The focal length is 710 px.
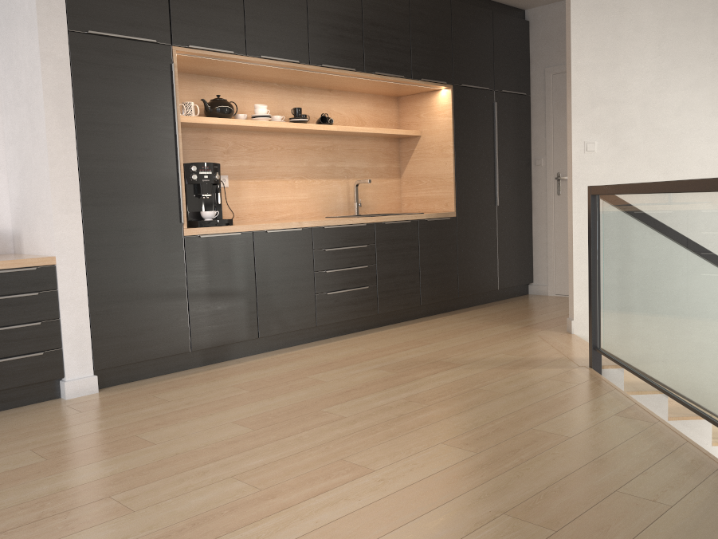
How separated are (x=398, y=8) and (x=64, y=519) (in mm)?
4367

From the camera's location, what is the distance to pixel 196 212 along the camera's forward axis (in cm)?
436

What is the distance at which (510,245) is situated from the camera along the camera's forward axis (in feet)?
21.6

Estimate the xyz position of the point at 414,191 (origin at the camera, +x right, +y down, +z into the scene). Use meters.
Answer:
(0.49, -0.69, 6.25)

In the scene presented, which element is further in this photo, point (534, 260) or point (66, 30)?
point (534, 260)

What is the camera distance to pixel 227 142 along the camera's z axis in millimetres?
5029

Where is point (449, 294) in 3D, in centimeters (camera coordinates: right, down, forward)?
(76, 21, 595)

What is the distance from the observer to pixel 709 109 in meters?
4.74

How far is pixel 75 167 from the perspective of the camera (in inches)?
144

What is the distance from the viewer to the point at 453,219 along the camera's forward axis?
234 inches

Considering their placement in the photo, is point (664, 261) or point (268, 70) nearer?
point (664, 261)

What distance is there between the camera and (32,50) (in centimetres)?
358

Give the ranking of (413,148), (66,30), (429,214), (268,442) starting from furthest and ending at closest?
1. (413,148)
2. (429,214)
3. (66,30)
4. (268,442)

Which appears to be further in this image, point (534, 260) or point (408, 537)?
point (534, 260)

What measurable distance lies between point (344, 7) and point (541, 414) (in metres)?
3.22

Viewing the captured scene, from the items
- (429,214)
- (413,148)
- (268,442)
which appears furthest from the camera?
(413,148)

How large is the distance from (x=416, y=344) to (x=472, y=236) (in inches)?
68.6

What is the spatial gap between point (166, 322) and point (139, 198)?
725 mm

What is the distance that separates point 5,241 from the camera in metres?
4.01

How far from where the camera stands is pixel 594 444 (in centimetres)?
273

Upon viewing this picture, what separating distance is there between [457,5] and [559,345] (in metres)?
3.04

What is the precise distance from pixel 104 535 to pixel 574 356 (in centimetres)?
295

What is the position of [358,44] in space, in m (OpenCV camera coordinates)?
(-0.01, -1.62, 5.08)
